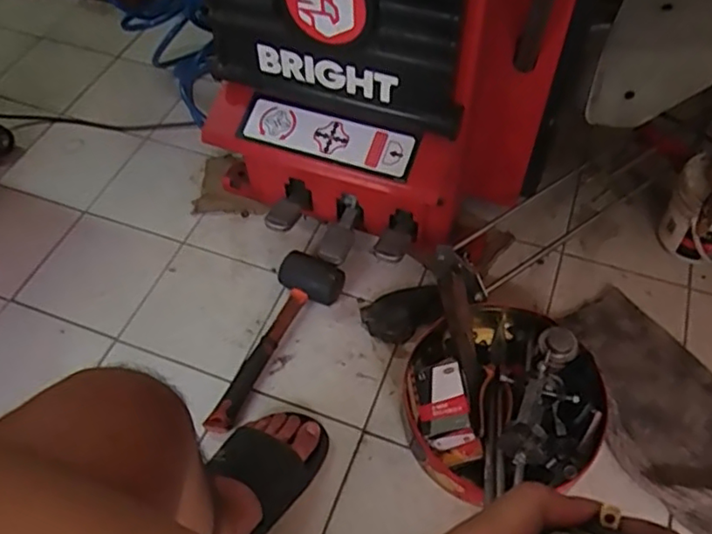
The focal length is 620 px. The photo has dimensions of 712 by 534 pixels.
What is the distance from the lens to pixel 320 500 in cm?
78.5

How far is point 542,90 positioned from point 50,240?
0.81 metres

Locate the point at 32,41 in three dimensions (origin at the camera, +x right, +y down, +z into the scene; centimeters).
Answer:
(-69.4, -48.4, 133.4)

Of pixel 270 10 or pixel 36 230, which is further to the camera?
pixel 36 230

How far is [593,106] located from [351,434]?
0.59 meters

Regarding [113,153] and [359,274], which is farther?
[113,153]

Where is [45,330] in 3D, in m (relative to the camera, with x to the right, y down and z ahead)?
(-0.471, 0.096, 0.943)

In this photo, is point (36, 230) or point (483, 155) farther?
point (36, 230)

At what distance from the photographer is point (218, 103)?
850mm

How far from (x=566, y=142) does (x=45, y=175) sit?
910 millimetres

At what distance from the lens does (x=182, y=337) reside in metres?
0.94

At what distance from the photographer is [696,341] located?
0.93m

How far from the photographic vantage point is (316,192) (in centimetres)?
97.6

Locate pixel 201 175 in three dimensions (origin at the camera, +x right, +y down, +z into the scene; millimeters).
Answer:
(-273, -162, 1103)

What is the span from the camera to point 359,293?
3.159ft

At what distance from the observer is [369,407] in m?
0.86

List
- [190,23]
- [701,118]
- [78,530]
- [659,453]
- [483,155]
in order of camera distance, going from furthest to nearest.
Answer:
1. [190,23]
2. [701,118]
3. [483,155]
4. [659,453]
5. [78,530]

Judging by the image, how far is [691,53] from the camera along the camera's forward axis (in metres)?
0.83

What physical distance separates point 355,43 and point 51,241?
62.8 cm

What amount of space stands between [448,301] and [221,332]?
13.46 inches

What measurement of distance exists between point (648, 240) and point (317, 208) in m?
0.54

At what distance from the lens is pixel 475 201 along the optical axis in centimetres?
99.1

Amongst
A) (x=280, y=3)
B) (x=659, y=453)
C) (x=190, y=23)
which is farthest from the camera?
(x=190, y=23)
